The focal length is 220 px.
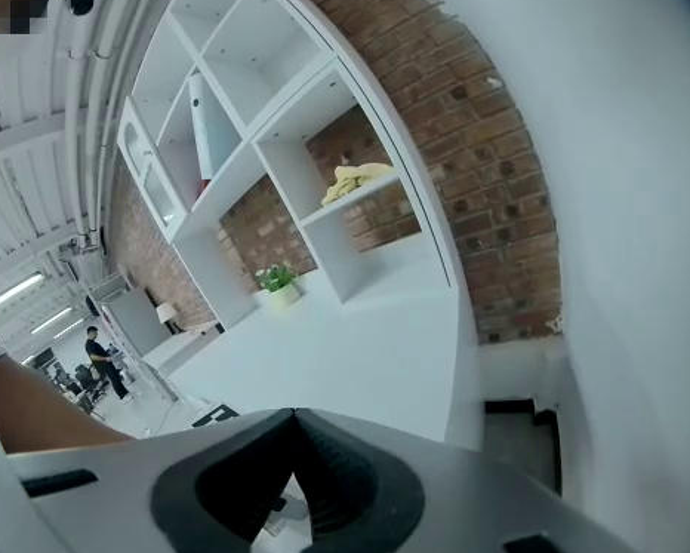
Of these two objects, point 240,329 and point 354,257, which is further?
point 240,329

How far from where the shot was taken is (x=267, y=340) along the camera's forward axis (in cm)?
63.6

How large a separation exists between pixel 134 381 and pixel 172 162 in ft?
15.359

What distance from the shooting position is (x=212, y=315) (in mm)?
1627

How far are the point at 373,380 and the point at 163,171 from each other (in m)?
0.970

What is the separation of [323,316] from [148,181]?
38.74 inches

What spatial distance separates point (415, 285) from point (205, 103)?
0.763m

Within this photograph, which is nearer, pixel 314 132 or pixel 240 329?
pixel 314 132

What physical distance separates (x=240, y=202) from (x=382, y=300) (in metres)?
0.850

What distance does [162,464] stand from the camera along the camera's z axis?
0.110 ft

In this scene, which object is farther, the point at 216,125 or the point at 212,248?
the point at 212,248

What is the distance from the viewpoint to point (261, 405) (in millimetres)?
348

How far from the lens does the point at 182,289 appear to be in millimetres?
1693

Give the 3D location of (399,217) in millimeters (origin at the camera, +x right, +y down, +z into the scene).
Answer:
(182, -197, 753)

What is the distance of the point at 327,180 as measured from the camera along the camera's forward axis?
0.787 meters

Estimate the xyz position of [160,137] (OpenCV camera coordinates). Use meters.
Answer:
(-0.649, -0.552, 0.594)

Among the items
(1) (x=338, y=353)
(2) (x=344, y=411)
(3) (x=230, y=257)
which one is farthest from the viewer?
(3) (x=230, y=257)

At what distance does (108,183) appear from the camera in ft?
4.858

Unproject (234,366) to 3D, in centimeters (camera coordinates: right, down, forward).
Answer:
(-30.9, 25.7, 54.8)

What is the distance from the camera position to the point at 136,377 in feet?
9.380

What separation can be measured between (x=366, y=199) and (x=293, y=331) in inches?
19.76

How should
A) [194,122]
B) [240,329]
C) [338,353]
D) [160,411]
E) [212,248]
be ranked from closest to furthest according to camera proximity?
[338,353] < [194,122] < [240,329] < [212,248] < [160,411]

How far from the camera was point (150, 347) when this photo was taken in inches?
77.87
